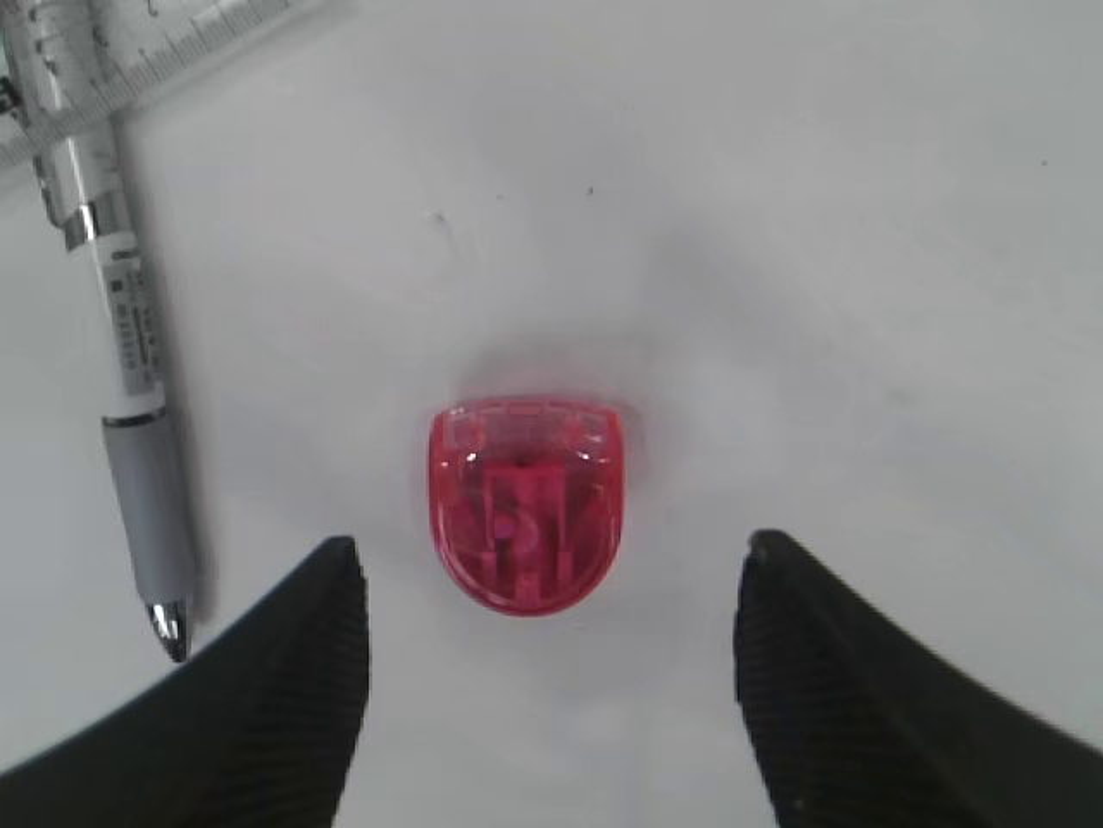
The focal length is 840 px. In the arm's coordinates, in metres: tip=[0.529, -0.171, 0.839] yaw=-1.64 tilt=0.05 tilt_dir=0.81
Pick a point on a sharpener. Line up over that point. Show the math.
Sharpener: pixel (524, 502)
Going straight down, the gripper lands at: (549, 441)
Error right in the picture ≈ -0.004 m
Error up in the picture ≈ -0.011 m
Picture right, in the arm's axes = (cos(yaw), sin(yaw)) = (cos(-1.64), sin(-1.64)) = (-0.069, -0.998)
Picture up, in the arm's axes = (-sin(yaw), cos(yaw)) = (0.998, -0.069)
Move = error right × picture right + error up × picture up = -0.004 × (-0.069, -0.998) + (-0.011) × (0.998, -0.069) = (-0.011, 0.005) m
Goal = tip + move = (0.529, -0.171) + (-0.011, 0.005) = (0.518, -0.166) m
Distance to move = √((-0.011)² + 0.005²) = 0.012 m
Lined up before moving (within 0.02 m)? 0.012 < 0.02, so yes
